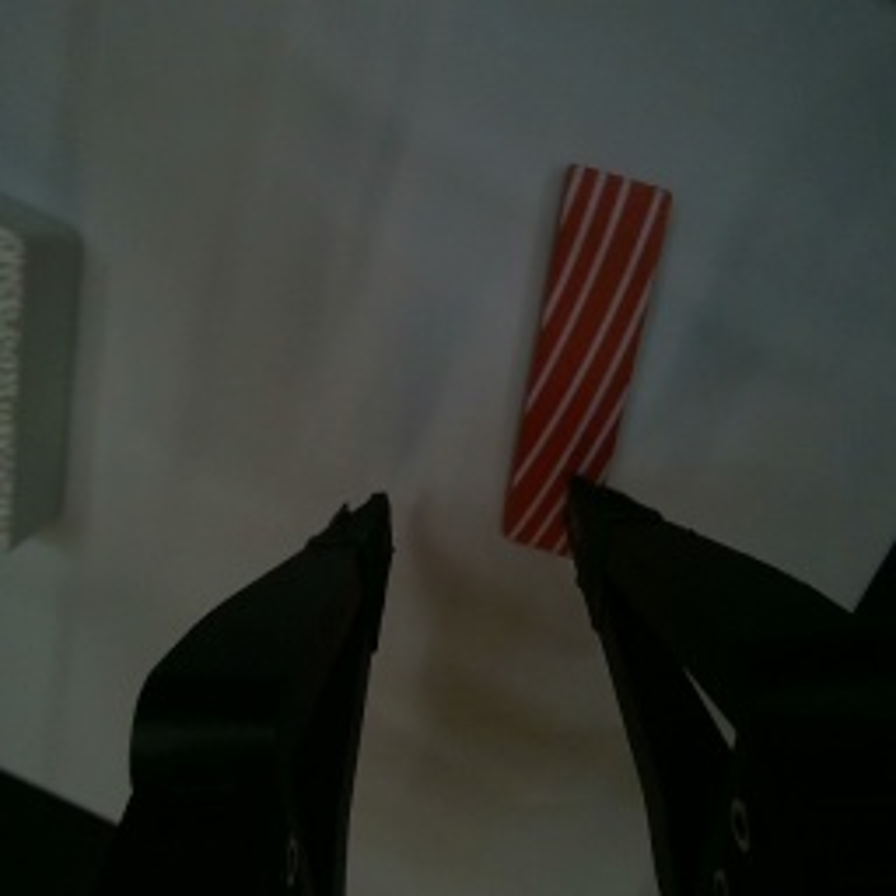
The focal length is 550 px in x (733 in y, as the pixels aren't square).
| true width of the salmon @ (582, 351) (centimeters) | 2.5 |
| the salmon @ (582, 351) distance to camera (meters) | 0.144 |
